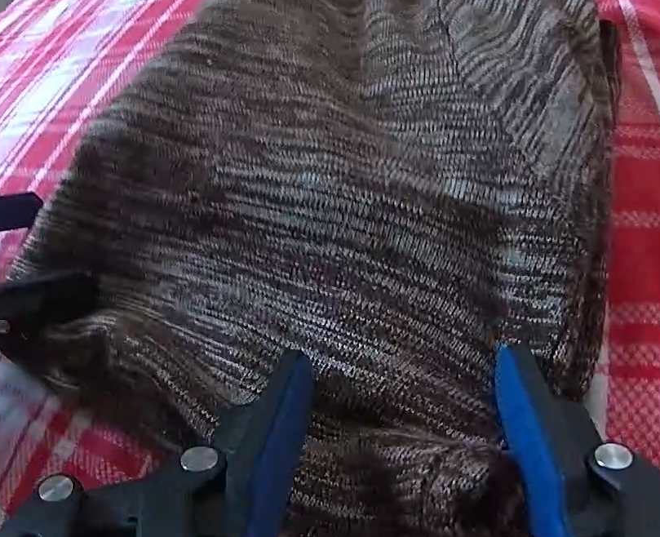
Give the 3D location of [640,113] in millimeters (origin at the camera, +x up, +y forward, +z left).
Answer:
(62, 168, -124)

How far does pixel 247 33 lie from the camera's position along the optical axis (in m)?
0.189

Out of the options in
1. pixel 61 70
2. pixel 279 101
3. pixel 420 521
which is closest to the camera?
pixel 420 521

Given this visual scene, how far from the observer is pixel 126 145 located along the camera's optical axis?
164mm

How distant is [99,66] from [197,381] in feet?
0.948

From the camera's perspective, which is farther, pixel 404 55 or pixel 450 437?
pixel 404 55

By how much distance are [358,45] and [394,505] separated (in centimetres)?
16.6

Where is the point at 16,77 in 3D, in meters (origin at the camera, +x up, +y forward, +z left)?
(0.169, 0.383, 0.302)

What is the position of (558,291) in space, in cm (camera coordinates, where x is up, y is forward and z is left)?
(-0.6, 11.4, -5.6)

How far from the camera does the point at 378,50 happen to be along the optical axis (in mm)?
180

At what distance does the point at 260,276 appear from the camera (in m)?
0.143

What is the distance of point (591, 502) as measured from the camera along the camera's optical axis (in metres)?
0.063

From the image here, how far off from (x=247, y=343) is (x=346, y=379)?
0.100 ft

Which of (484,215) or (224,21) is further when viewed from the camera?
(224,21)

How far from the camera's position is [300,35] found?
0.192m

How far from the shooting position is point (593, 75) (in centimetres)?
14.8

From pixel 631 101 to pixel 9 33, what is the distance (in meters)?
0.681

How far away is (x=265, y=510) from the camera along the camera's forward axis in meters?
0.074

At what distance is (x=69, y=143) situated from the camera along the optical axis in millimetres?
265

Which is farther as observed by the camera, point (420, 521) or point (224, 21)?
point (224, 21)

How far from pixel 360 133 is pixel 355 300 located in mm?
56

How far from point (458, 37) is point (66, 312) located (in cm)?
17.2

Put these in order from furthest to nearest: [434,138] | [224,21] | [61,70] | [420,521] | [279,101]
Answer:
[61,70] > [224,21] > [279,101] > [434,138] > [420,521]
